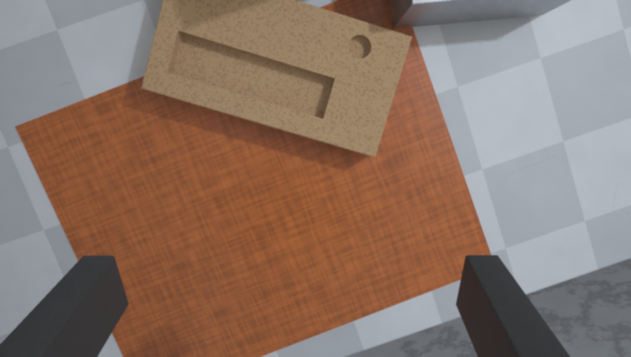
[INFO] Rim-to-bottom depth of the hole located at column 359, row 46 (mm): 5
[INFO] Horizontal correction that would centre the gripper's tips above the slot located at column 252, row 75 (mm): 84
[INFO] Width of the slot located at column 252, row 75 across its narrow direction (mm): 25
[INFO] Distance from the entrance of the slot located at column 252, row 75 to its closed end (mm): 8
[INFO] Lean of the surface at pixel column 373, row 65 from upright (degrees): 90
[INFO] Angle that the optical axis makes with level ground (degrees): 84
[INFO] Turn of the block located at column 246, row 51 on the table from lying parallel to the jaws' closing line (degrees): 17
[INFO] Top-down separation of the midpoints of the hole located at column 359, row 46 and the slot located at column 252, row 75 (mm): 66
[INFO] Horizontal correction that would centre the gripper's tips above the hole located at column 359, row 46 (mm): 105
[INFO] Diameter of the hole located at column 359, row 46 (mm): 14
